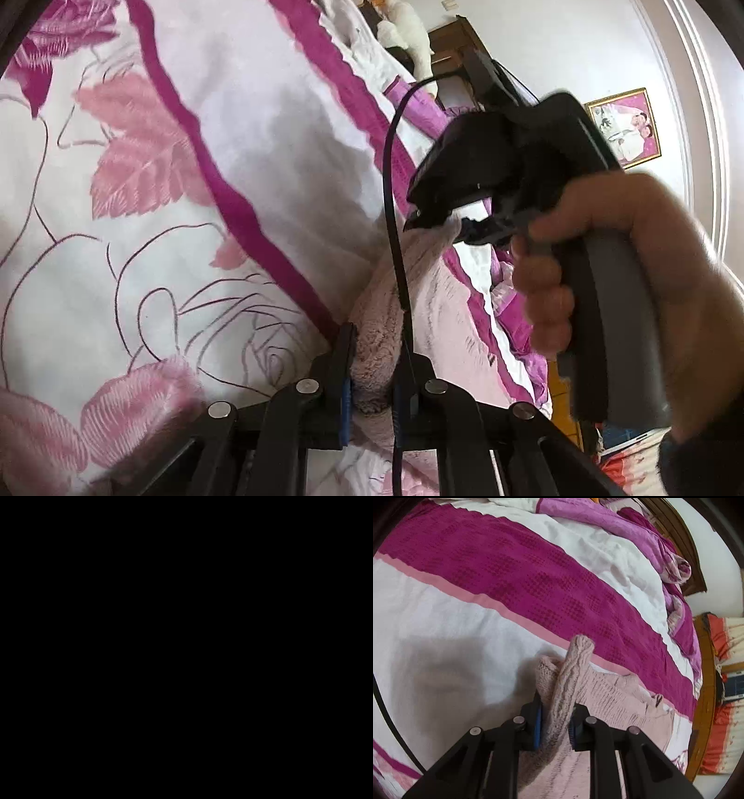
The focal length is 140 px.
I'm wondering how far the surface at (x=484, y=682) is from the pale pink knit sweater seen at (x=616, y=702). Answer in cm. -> Best guess: 16.4 centimetres.
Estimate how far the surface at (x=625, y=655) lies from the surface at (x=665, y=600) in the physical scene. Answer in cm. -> Straight line: 40.5 centimetres.
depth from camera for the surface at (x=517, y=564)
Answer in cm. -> About 14.4 centimetres.
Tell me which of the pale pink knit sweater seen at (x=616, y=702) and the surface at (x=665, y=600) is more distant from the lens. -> The surface at (x=665, y=600) is farther.
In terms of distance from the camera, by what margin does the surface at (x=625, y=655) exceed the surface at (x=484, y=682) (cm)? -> Approximately 9.9 centimetres.
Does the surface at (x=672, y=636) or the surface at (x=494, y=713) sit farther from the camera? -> The surface at (x=672, y=636), I'd say.
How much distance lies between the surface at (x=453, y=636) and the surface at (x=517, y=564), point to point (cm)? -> Just about 11.2 centimetres.
